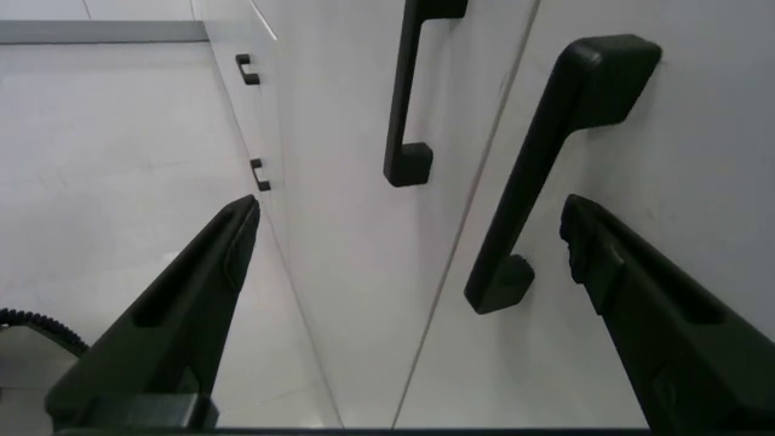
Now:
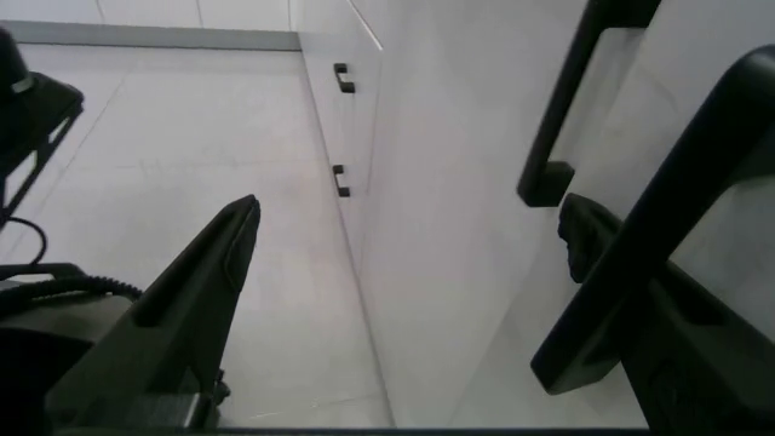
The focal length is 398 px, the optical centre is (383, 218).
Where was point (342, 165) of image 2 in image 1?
[259, 158]
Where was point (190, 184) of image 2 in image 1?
[99, 194]
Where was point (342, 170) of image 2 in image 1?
[260, 163]
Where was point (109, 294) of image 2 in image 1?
[6, 326]
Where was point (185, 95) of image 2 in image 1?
[82, 96]
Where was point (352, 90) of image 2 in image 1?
[257, 81]
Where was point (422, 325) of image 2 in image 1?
[343, 307]
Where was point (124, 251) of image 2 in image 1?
[27, 275]
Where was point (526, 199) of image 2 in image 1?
[390, 179]
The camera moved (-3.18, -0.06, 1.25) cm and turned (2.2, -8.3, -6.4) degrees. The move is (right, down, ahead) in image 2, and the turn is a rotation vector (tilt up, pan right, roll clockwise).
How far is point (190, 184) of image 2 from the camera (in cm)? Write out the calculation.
Same point in image 1: (99, 194)
Lens distortion: small
With the camera's turn undone = (99, 194) rotated by (-2.2, 8.3, 6.4) degrees = (182, 185)
Shift in x = 182 - 190 = -8 px, too small to triangulate
Depth: about 109.7 cm
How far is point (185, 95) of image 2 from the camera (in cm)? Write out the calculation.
Same point in image 1: (82, 96)
Lens distortion: small
With the camera's turn undone = (82, 96) rotated by (-2.2, 8.3, 6.4) degrees = (179, 96)
Shift in x = 179 - 185 = -6 px, too small to triangulate
Depth: about 144.7 cm
